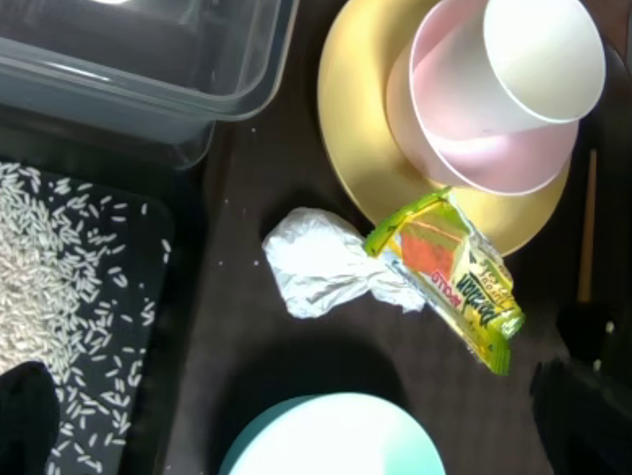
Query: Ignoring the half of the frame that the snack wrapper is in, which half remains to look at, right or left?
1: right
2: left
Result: 2
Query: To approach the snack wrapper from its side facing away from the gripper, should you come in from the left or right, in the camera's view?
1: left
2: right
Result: 2
